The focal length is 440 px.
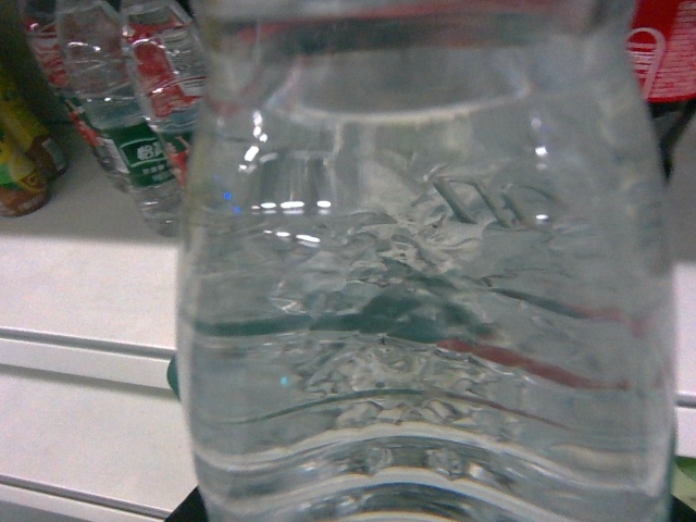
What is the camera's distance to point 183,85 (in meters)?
0.30

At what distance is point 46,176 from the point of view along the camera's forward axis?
525 millimetres

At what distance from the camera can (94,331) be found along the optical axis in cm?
35.1

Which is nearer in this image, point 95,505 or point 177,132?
point 177,132

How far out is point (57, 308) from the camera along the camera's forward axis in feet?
1.24

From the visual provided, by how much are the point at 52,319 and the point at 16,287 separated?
7.4 centimetres

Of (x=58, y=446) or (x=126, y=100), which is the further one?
(x=58, y=446)

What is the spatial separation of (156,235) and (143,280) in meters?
0.07

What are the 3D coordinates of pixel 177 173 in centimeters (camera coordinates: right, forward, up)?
(-14.7, 35.5, 8.2)

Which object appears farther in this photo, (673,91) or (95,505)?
(95,505)

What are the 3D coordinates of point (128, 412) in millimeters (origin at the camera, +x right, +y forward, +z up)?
(-310, 589, -190)

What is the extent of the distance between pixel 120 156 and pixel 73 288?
0.13 meters

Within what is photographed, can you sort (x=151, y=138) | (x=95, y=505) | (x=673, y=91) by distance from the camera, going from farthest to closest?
(x=95, y=505) → (x=151, y=138) → (x=673, y=91)

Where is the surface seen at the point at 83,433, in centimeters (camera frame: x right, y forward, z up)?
(-36.3, 57.4, -21.2)

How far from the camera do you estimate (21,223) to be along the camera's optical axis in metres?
0.48

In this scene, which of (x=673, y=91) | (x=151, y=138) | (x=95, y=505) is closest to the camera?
(x=673, y=91)

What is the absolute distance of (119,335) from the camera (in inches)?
13.51

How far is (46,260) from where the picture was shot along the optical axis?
1.406 ft

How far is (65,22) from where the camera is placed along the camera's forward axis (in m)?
0.32

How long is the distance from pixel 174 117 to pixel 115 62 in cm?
6.6

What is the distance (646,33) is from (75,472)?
710mm

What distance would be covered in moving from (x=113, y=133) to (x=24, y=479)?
46.8 cm

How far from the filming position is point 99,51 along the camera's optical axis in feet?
1.06
